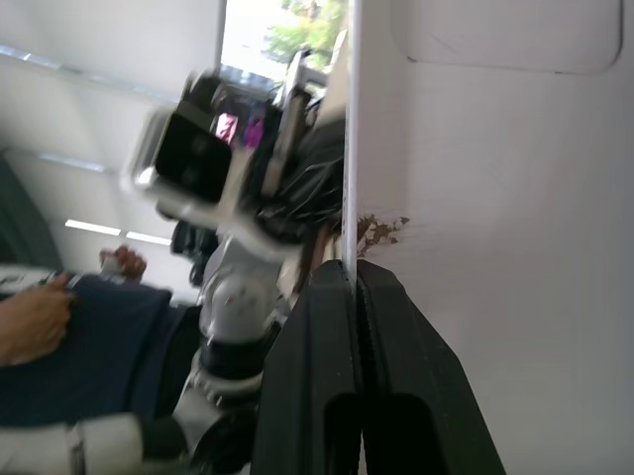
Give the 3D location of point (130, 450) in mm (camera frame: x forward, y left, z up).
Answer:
(285, 134, -158)

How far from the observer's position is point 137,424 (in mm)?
302

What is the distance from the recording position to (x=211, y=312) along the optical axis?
0.943 ft

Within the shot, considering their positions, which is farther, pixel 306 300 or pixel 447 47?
pixel 447 47

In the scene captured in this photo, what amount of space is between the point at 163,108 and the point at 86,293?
3.001 ft

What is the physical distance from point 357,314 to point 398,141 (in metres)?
0.063

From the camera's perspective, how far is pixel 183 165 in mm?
185

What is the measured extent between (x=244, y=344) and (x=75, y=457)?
13.8 cm

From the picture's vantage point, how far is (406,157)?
11.8 centimetres

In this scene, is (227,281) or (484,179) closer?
(484,179)

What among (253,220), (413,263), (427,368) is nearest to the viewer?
(427,368)

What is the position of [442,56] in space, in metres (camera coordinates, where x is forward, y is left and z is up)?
(0.124, -0.042, 0.058)

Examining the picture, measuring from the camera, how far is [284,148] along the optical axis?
201 millimetres

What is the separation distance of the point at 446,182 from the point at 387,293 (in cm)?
5.9

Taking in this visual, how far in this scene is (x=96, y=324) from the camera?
90.5 cm

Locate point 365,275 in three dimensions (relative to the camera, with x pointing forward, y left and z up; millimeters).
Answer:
(83, -11, -8)

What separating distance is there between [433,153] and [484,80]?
0.032m

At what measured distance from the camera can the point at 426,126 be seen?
0.396ft

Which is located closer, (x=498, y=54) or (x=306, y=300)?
(x=306, y=300)

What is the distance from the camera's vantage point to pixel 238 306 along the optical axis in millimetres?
284

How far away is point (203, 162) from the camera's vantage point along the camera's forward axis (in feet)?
0.626

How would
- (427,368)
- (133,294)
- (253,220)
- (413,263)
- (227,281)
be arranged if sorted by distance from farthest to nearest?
(133,294) > (227,281) > (253,220) > (413,263) > (427,368)

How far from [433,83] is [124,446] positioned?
0.315 meters
